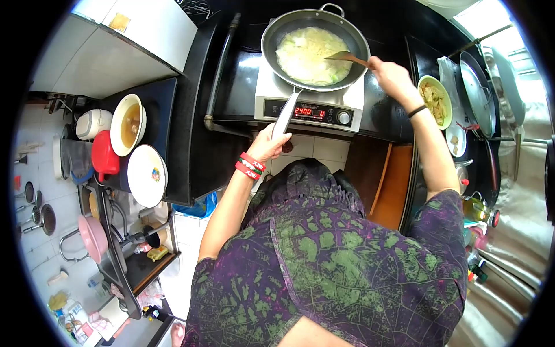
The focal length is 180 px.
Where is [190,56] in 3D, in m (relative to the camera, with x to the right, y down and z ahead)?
(-0.354, -0.449, 0.461)

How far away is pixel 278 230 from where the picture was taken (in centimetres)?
22.9

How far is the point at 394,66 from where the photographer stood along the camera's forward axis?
267mm

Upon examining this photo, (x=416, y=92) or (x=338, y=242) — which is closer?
(x=338, y=242)

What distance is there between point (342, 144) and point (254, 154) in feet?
3.461

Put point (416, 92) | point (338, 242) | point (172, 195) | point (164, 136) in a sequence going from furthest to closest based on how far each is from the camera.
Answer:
point (172, 195)
point (164, 136)
point (416, 92)
point (338, 242)

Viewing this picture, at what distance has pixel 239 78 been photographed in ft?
2.008

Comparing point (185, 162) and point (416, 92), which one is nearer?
point (416, 92)

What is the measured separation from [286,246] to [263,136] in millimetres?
249

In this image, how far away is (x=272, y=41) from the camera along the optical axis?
0.442 meters

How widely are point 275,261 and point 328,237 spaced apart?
68 mm

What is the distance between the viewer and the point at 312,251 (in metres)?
0.195

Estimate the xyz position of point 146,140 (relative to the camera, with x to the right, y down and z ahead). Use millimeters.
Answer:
(-478, -133, 456)

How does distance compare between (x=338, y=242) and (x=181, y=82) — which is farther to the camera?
(x=181, y=82)

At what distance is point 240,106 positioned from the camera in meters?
0.640

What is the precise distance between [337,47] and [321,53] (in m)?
0.069

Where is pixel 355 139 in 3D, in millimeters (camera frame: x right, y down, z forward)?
(478, -280, 1166)

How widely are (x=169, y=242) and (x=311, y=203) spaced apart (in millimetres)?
1699

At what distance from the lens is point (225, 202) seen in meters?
0.348

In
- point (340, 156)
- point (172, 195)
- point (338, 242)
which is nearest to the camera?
point (338, 242)

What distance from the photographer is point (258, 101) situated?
52.2cm

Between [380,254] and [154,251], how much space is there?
6.140 feet

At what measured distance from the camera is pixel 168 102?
0.451m
